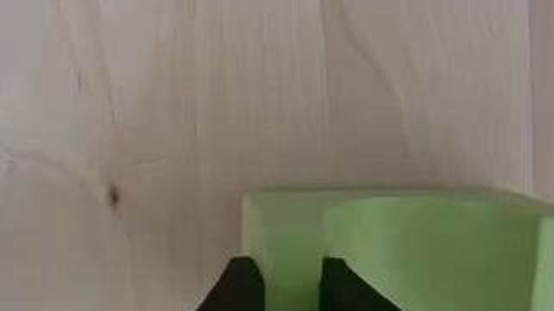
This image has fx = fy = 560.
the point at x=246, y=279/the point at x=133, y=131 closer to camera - The point at x=246, y=279
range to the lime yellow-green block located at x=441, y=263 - 0.120m
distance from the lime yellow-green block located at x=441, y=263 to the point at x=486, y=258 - 0.009m
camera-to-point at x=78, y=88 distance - 0.119m
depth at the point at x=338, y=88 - 0.130m
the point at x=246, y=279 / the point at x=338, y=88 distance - 0.055m
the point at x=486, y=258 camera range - 0.116m
